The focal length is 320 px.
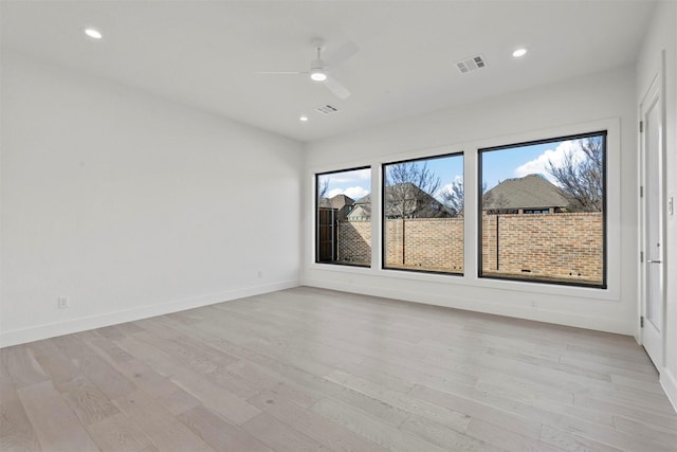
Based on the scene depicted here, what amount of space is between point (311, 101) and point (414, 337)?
3429 mm

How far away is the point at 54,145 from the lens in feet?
11.8

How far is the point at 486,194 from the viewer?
15.4ft

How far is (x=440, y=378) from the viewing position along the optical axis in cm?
256

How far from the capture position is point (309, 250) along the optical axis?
6688 millimetres

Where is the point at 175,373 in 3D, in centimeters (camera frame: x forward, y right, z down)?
(267, -136, 123)

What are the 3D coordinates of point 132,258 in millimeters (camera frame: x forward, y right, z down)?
(4234, -2724, 434)

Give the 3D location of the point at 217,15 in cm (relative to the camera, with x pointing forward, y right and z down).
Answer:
(279, -105, -183)

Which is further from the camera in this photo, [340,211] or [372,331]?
[340,211]

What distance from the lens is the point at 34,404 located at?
87.0 inches

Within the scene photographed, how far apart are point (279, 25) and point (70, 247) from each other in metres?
3.38

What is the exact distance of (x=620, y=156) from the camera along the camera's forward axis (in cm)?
361

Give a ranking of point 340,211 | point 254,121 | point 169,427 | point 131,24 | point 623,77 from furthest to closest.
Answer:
1. point 340,211
2. point 254,121
3. point 623,77
4. point 131,24
5. point 169,427

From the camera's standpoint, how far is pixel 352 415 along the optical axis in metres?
2.07

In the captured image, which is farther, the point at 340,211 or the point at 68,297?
the point at 340,211

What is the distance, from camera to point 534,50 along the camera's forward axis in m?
3.30

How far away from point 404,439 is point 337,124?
490 cm

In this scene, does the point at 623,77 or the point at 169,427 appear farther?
the point at 623,77

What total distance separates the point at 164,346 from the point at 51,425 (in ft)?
4.16

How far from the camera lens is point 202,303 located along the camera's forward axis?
4973mm

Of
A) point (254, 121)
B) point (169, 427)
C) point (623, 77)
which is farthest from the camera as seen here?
point (254, 121)

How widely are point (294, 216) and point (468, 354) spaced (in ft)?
14.4

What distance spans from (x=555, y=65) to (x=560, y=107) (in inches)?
24.5
